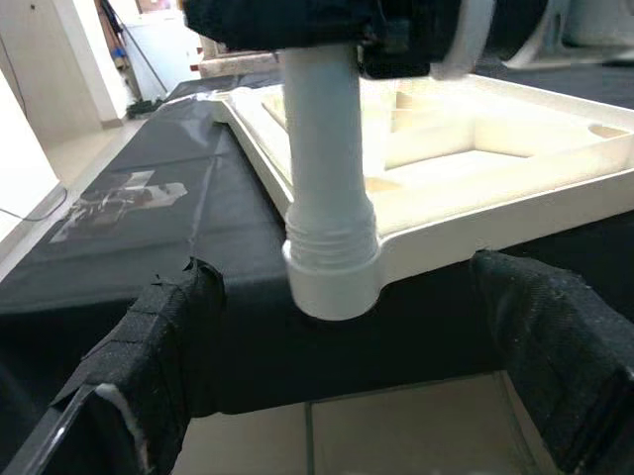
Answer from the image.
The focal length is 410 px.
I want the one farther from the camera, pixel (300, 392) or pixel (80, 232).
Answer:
I think pixel (80, 232).
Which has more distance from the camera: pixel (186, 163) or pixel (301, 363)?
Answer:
I'd go with pixel (186, 163).
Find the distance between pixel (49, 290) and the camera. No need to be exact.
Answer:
Roughly 29 centimetres from the viewpoint.
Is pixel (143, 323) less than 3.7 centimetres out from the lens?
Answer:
no
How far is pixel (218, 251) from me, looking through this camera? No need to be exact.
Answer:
It's about 31 centimetres away.
